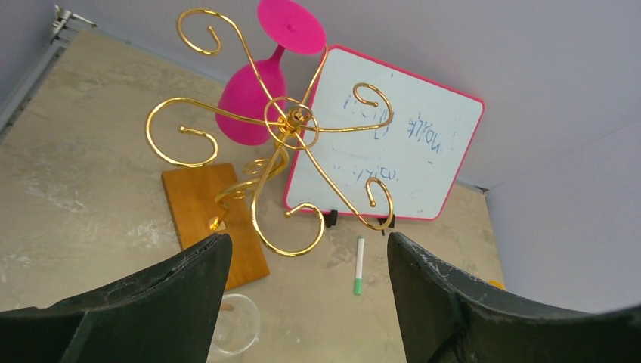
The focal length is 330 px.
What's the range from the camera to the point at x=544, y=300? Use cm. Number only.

83.6

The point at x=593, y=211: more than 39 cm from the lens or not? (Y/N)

Y

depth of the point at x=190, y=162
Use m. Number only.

0.576

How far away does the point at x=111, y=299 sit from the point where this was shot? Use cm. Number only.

7.2

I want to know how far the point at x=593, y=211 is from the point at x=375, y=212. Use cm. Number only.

56.9

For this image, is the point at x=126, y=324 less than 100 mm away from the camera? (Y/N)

Y

